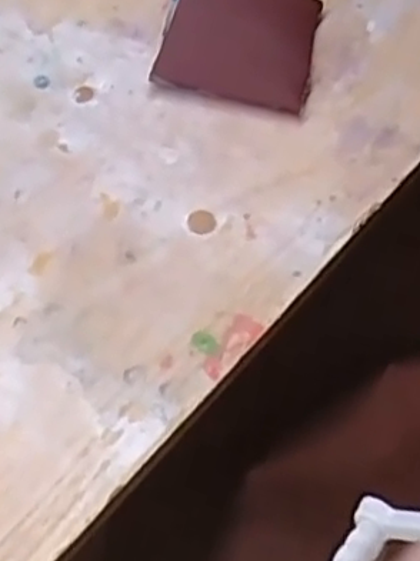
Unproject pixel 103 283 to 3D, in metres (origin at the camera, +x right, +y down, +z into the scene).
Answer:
(-0.030, 0.001, 0.233)

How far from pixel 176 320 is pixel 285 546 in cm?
15.9

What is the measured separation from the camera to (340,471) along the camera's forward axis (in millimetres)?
371

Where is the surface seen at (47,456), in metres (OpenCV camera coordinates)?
(-0.041, 0.043, 0.213)

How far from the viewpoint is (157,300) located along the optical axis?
0.231 meters

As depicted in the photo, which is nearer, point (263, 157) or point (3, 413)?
point (3, 413)

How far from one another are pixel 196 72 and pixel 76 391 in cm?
10.3

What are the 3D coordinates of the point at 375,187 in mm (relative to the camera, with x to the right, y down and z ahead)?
(47, -27, 248)

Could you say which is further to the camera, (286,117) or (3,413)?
(286,117)

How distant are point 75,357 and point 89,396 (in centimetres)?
1.1

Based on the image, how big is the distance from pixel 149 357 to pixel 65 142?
2.85 inches

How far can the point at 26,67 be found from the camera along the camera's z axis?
261 mm

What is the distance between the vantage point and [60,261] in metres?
0.235

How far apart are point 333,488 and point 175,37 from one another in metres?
0.203

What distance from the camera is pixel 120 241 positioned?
9.36 inches

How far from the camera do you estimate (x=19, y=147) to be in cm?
24.9

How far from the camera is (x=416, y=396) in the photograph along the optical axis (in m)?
0.387

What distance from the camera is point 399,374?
387 millimetres

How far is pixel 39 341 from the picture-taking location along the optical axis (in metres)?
0.226
